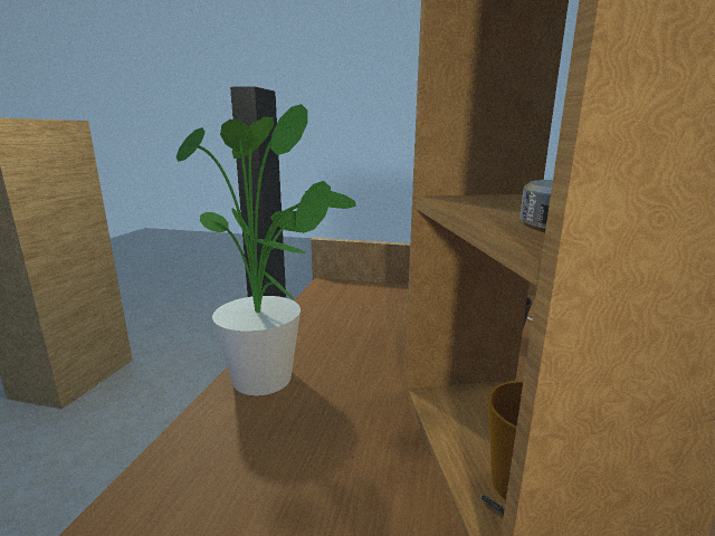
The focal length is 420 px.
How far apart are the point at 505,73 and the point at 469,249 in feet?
0.701

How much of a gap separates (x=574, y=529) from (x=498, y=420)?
10.3 cm

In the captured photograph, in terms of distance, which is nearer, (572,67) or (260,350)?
(572,67)

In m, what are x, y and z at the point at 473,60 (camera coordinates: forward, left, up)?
(0.477, -0.132, 0.237)

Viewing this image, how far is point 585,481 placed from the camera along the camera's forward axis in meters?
0.292

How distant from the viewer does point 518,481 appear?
11.34 inches

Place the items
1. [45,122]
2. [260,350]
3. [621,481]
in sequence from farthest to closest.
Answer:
1. [45,122]
2. [260,350]
3. [621,481]

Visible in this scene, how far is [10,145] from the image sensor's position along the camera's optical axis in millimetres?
1729

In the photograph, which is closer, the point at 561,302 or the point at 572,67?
the point at 572,67

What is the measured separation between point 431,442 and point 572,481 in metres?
0.223

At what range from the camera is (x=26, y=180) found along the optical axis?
1803mm

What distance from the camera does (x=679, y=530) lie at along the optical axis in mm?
323

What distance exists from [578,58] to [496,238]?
0.428 feet

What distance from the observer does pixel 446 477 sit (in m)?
0.447

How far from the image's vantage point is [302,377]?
654 mm

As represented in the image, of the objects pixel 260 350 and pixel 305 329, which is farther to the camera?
pixel 305 329

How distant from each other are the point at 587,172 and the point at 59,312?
238.0 centimetres

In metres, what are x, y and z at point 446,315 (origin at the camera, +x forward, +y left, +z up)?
(0.574, -0.122, -0.065)

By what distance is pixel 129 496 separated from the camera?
44.1cm

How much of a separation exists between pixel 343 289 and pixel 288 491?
605 millimetres

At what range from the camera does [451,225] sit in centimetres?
39.8

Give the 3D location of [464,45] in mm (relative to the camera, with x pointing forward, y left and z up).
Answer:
(471, -120, 251)

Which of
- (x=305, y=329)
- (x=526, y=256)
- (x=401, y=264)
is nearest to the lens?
(x=526, y=256)
